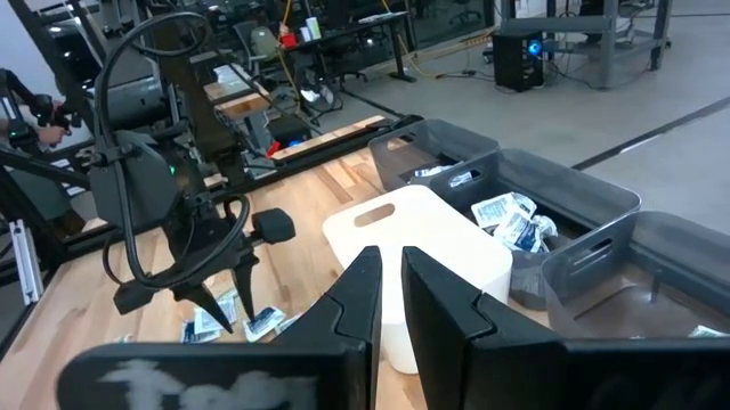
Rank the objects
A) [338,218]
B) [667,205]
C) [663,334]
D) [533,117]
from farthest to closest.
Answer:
[533,117], [667,205], [338,218], [663,334]

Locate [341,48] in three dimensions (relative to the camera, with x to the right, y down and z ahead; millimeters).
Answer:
(-242, -1726, 4071)

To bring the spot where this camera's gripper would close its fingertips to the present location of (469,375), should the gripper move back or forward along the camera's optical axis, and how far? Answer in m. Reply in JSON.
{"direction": "back", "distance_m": 0.050}

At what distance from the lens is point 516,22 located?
310.4 cm

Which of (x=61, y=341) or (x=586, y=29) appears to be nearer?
(x=61, y=341)

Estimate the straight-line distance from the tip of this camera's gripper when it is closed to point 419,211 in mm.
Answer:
348

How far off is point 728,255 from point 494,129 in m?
2.529

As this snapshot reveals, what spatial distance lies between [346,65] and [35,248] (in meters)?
4.039

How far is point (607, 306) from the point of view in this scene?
0.344m

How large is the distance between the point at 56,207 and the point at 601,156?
2355mm

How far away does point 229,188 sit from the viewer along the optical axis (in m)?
0.774

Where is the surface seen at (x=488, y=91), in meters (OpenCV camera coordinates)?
(1.150, -1.039, 3.388)

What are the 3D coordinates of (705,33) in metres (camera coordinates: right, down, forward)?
(3.055, -1.529, 3.281)

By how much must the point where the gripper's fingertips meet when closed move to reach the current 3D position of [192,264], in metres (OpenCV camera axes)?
(-0.163, 0.035, 0.218)

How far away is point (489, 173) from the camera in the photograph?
503mm

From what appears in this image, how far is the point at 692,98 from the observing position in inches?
92.57

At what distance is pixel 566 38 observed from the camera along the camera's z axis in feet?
9.283

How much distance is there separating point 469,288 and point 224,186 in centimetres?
77.5

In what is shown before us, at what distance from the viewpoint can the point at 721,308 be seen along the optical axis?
0.308 m

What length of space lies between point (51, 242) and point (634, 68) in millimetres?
3801

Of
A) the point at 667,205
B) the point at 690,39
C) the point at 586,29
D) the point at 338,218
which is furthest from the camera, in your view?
the point at 690,39

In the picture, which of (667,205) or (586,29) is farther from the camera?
(586,29)

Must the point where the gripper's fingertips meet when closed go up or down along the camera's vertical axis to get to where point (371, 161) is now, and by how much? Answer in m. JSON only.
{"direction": "up", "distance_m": 0.108}

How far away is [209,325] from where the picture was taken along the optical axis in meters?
0.447

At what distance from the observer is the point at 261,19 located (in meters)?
3.723

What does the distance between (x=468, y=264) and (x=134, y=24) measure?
424 mm

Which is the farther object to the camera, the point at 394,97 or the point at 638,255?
the point at 394,97
